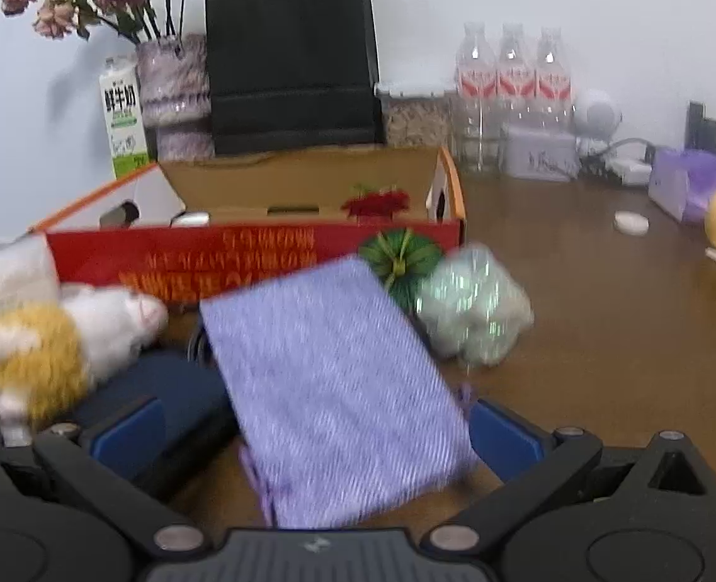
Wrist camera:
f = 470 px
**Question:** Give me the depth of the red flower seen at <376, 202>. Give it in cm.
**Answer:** 41.7 cm.

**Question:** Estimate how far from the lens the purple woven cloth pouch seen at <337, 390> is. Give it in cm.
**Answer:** 21.1 cm.

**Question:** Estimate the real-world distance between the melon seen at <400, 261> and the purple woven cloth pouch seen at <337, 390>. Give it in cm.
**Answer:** 9.7 cm.

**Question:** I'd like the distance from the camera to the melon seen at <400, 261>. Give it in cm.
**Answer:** 27.6 cm.

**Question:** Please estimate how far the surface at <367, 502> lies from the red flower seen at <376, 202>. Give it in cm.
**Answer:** 29.6 cm.

